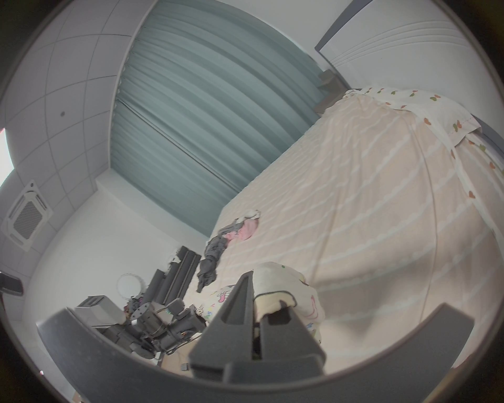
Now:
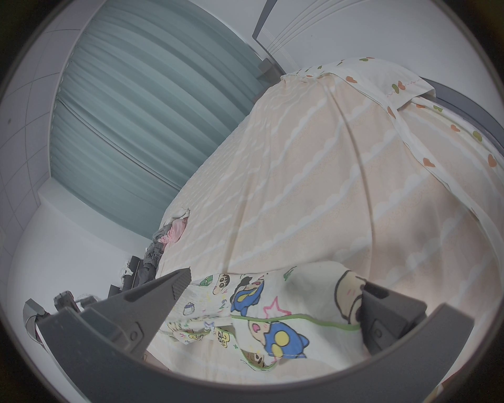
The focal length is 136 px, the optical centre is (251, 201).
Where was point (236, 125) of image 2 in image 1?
[300, 133]
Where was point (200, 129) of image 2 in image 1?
[264, 136]
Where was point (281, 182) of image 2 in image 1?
[372, 198]
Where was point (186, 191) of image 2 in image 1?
[250, 193]
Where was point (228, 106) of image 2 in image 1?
[291, 114]
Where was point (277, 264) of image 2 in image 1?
[370, 262]
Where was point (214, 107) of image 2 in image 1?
[277, 115]
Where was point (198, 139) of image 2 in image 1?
[261, 145]
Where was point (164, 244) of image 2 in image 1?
[228, 240]
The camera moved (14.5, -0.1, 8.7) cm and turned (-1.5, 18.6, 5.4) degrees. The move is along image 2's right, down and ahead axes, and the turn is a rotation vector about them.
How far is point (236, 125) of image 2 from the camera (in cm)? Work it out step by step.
Match in image 1: (300, 133)
Lens distortion: too large to triangulate
Depth by eye ~ 131.2 cm
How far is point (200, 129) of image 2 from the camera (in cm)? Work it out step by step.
Match in image 1: (264, 136)
Lens distortion: too large to triangulate
Depth by eye ~ 126.5 cm
